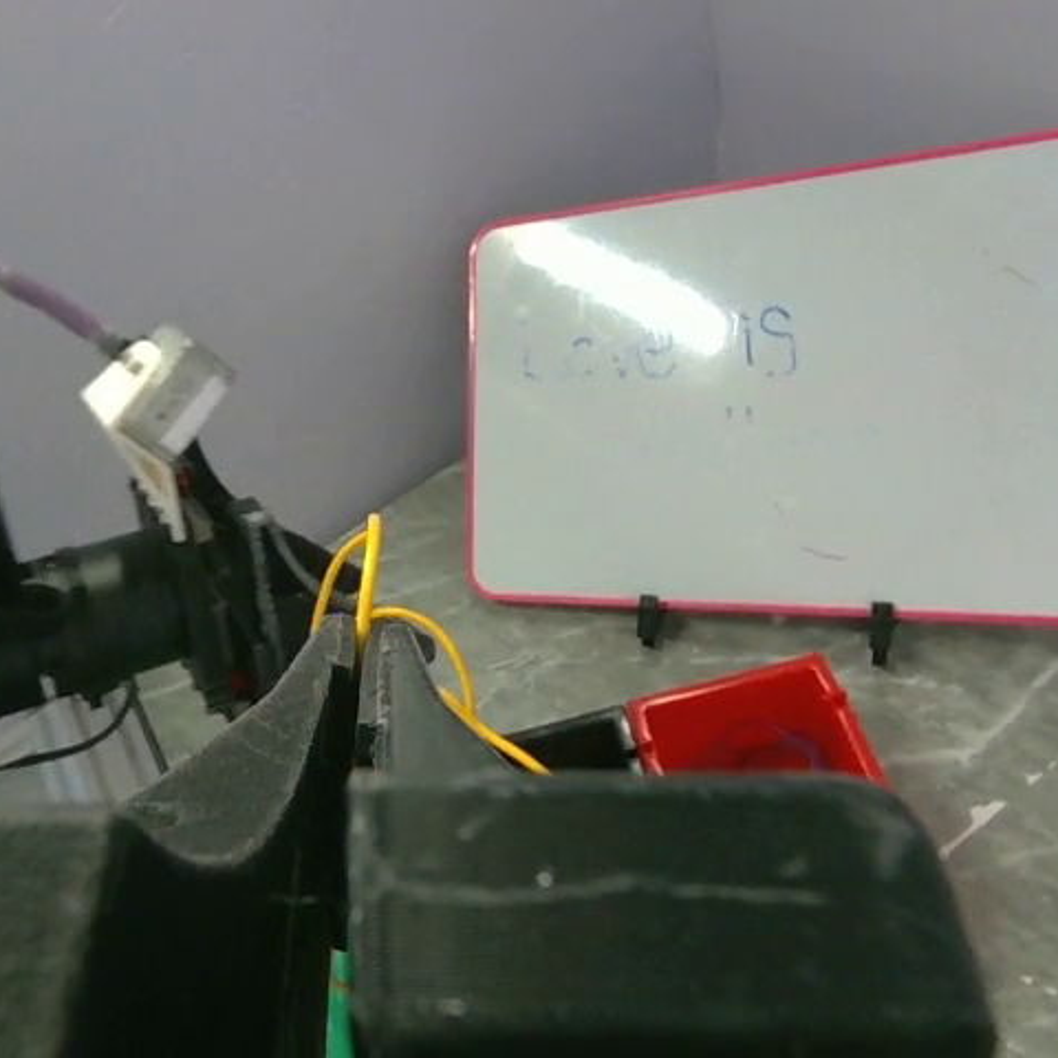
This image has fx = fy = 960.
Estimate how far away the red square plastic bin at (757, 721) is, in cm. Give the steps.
True span ≈ 12.7 cm
Edges: (626, 709), (855, 719)
Span in the image = √((855 − 626)² + (719 − 709)²) = 229 px
Depth = focal length × true span ÷ span in the image = 960 × 12.7 ÷ 229 = 53.2 cm
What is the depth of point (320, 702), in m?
0.107
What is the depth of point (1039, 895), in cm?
51.8
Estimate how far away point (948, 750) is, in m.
0.585
